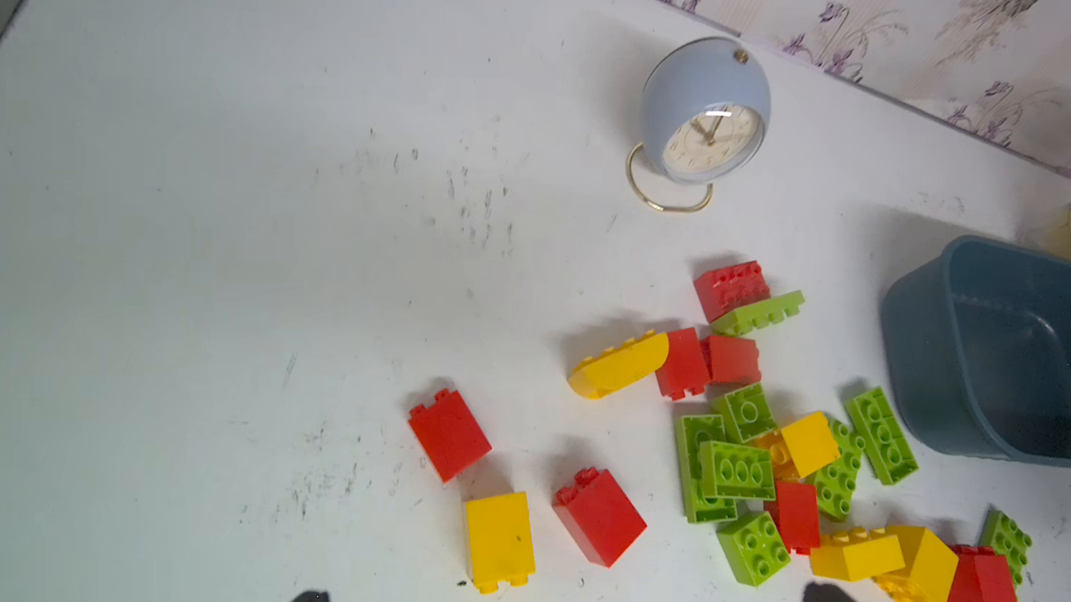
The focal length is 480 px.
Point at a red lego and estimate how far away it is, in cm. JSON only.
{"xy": [601, 517], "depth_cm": 26.8}
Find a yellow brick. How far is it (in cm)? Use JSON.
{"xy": [495, 517], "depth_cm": 25.2}
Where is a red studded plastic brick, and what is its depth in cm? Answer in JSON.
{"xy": [982, 586], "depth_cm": 33.1}
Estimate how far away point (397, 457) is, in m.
0.28
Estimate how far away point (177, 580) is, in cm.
23.0
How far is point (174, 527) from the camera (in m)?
0.23
